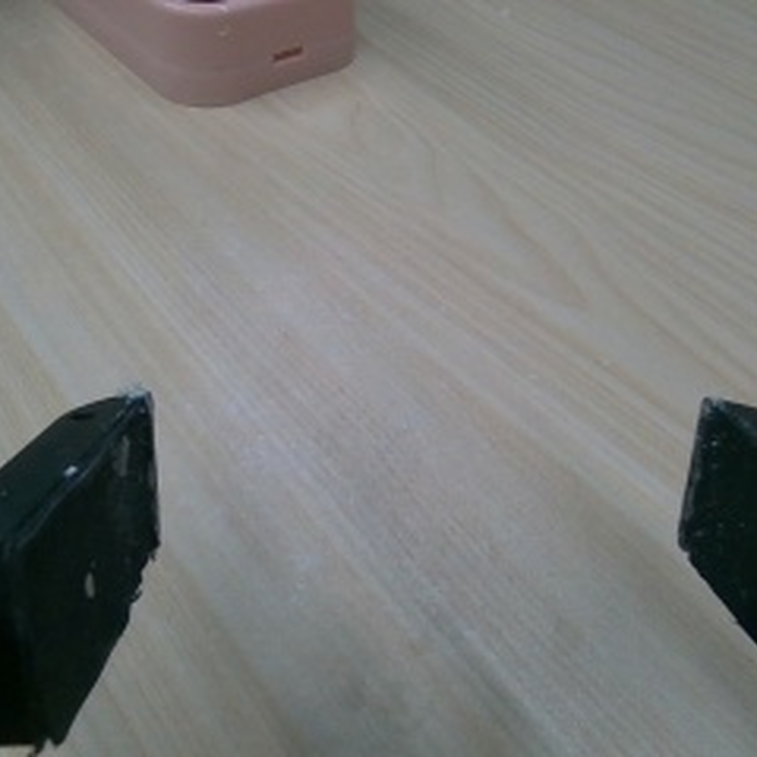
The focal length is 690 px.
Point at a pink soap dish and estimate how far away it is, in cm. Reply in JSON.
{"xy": [216, 52], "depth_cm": 23.2}
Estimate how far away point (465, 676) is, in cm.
13.1
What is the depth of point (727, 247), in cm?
21.9
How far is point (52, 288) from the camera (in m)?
0.184
